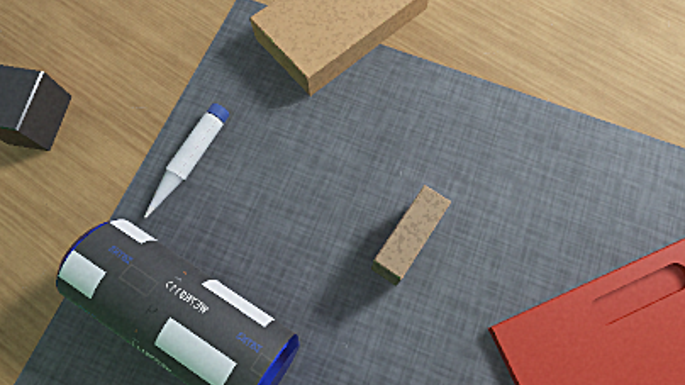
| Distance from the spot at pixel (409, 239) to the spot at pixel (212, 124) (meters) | 0.16 |
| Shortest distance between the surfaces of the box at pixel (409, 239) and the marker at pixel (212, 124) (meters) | 0.14 |
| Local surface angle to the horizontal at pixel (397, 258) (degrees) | 0 |
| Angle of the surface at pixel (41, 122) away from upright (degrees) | 0 |
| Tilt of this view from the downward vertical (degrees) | 17 |
